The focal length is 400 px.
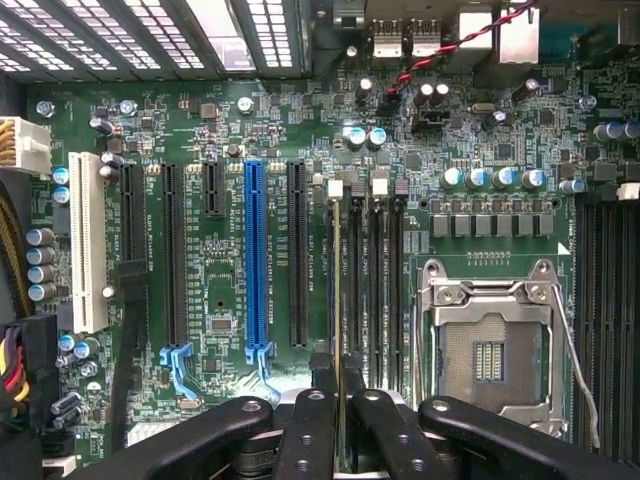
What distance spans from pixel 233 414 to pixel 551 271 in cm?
17.3

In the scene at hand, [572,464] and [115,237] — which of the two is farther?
[115,237]

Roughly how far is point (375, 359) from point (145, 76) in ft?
0.59

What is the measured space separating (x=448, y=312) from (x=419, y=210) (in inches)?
2.06

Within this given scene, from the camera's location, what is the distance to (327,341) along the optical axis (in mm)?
199

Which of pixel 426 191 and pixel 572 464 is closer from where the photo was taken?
pixel 572 464

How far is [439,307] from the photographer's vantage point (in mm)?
192

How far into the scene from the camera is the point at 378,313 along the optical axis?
0.20 m

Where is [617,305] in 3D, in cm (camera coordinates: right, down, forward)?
(15.1, 3.1, 19.7)

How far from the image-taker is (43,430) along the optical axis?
197 millimetres

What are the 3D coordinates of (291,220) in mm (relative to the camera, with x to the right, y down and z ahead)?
(-13, -12, 188)

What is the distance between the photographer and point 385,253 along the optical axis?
0.20 metres

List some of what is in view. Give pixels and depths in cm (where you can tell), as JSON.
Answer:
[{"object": "open processor socket", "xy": [489, 344], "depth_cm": 19.7}, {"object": "ram", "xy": [336, 290]}]

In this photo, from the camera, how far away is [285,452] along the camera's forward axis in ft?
0.26

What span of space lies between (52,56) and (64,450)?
0.19m

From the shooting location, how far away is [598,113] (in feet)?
0.64

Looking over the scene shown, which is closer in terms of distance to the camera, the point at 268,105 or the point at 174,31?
the point at 174,31

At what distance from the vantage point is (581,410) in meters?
0.20
